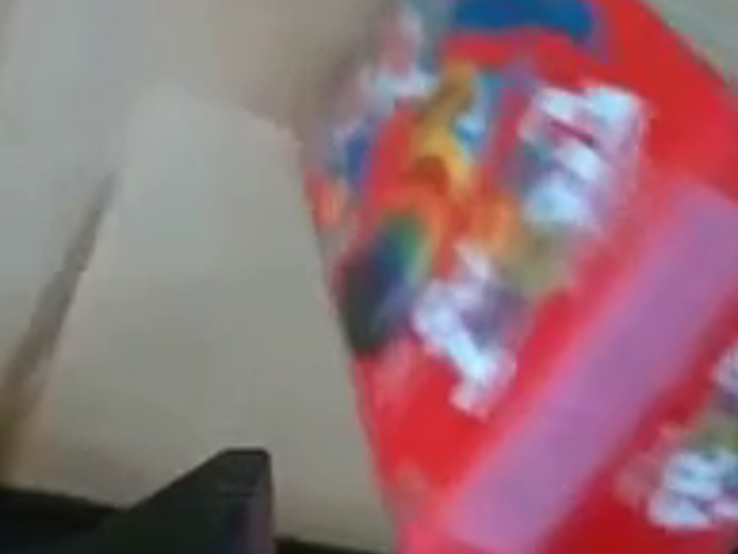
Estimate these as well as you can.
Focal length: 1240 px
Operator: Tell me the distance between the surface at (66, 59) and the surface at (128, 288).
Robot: Around 5.2 cm, point to point.
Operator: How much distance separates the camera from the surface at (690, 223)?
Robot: Maybe 13.3 cm.
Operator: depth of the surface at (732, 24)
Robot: Somewhere near 25.8 cm.
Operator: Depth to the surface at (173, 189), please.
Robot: It's about 25.9 cm away.
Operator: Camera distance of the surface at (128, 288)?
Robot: Estimated at 26.9 cm.
